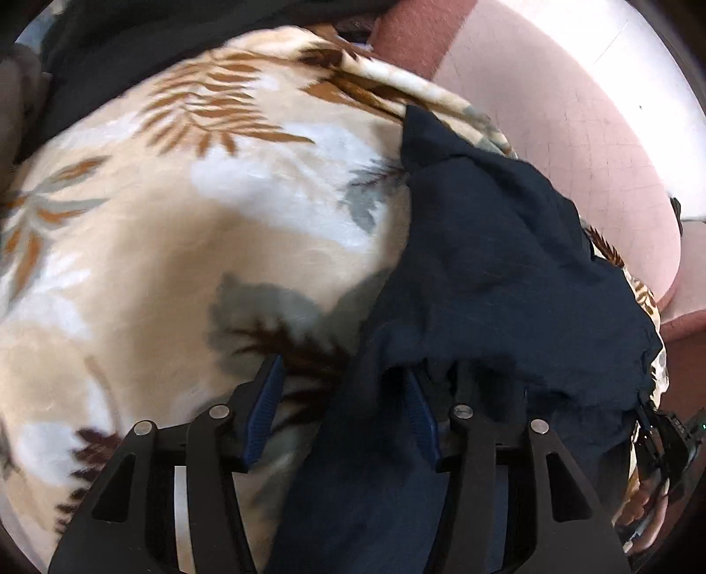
Give the depth of point (183,264) relative to the camera. I need it in inches. Just the number. Answer: 4.5
how far away is point (499,458) from the camera in this shot
I need it in inches. Just the number. Answer: 2.5
Point (389,295) vs point (325,197): is the first one nearer the camera? Answer: Yes.
between point (465,234) and point (333,218) which is further from camera Answer: point (333,218)
What distance separates point (358,394) from point (499,458) in inches? Just the number. Answer: 2.3
distance camera point (358,394)
I need it in inches. Just the number. Answer: 4.0
